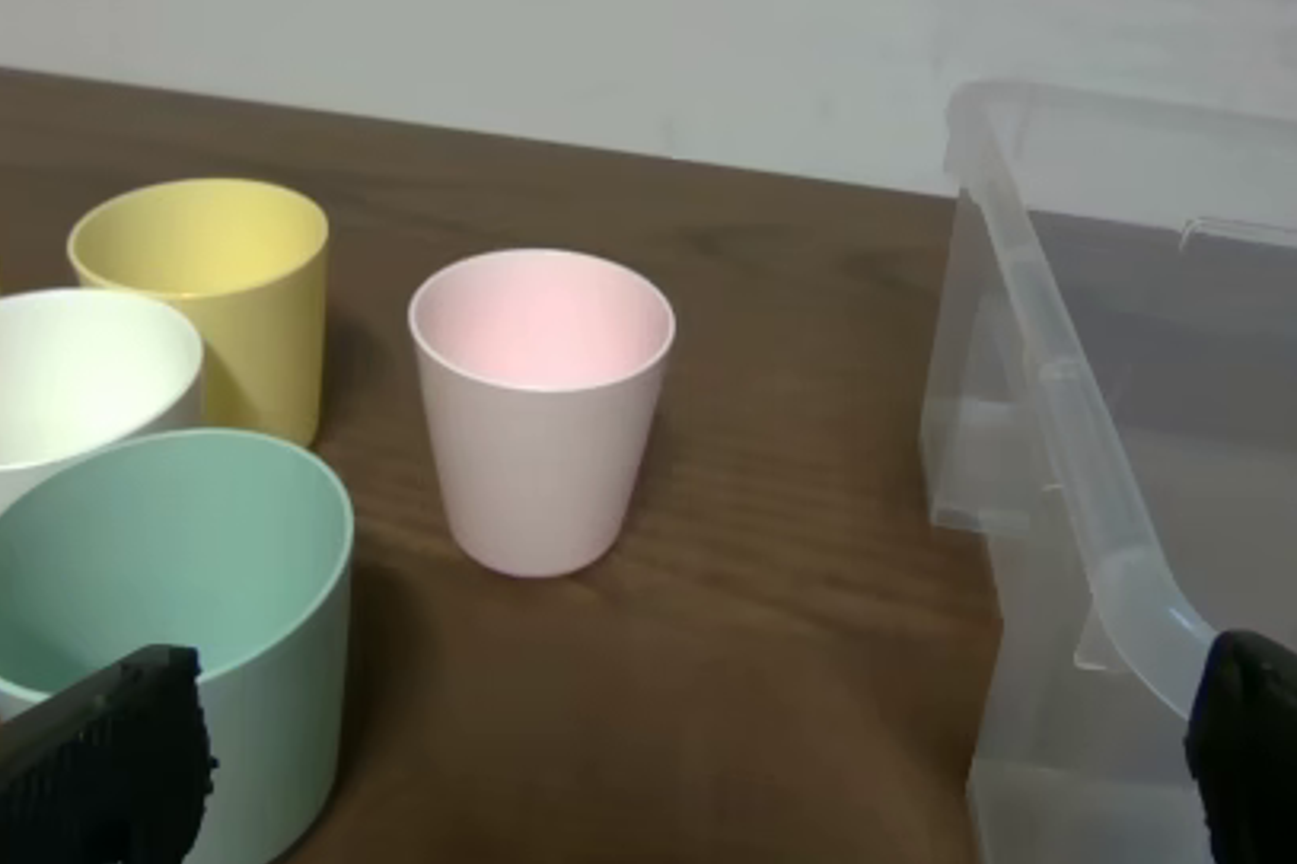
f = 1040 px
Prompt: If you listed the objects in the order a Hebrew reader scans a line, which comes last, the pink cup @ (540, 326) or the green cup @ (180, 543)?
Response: the green cup

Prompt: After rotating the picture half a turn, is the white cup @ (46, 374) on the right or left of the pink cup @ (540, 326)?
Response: right

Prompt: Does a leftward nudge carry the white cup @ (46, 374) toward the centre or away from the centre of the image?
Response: away from the centre

